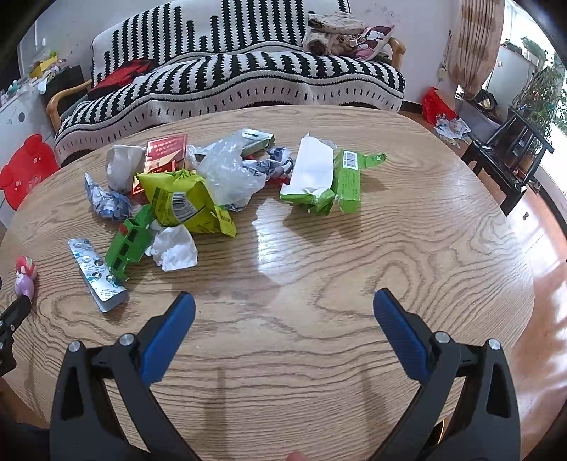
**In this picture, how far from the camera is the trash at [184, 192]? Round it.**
The camera is 15 centimeters from the trash at [184, 192].

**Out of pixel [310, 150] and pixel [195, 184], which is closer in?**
Pixel [195, 184], by the look of it.

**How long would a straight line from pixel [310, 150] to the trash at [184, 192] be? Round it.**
Just about 15 centimeters.

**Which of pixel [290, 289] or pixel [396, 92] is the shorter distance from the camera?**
Pixel [290, 289] is nearer.

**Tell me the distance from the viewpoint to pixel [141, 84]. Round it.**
57 centimeters.

